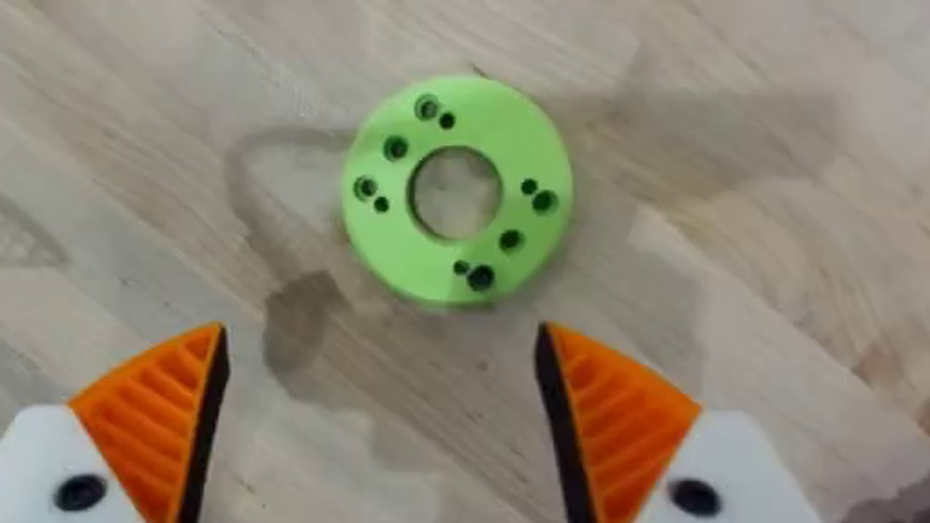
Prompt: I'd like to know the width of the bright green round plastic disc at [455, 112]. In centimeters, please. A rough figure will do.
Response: About 9 cm

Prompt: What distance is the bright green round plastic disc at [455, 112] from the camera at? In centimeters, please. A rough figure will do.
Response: About 25 cm

